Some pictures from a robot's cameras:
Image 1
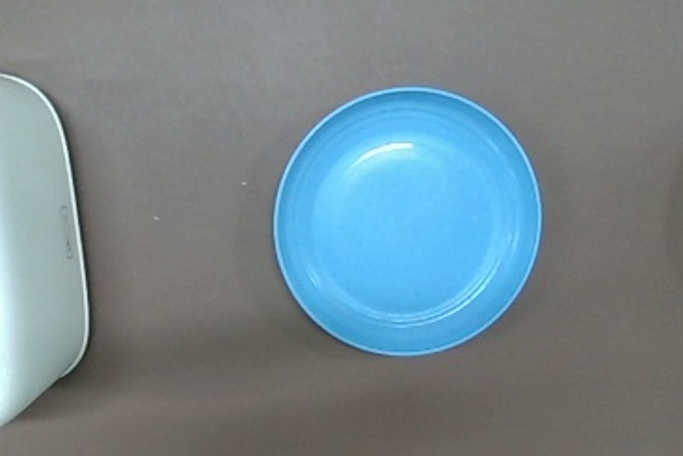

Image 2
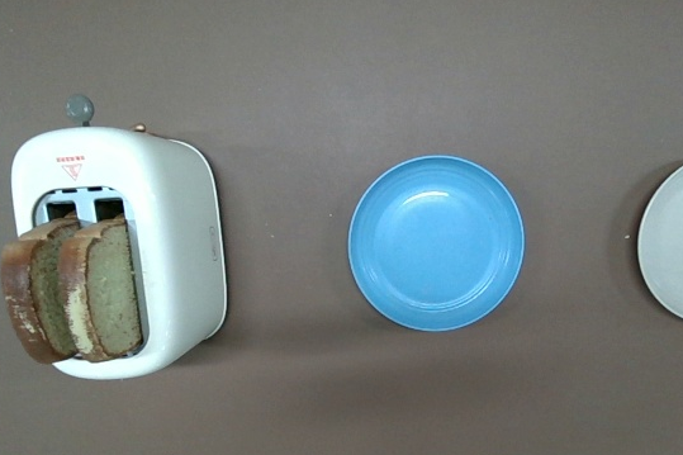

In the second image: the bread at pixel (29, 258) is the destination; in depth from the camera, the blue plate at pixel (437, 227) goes closer
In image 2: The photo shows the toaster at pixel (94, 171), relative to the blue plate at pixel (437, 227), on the left.
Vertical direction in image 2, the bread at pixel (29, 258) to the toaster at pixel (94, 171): up.
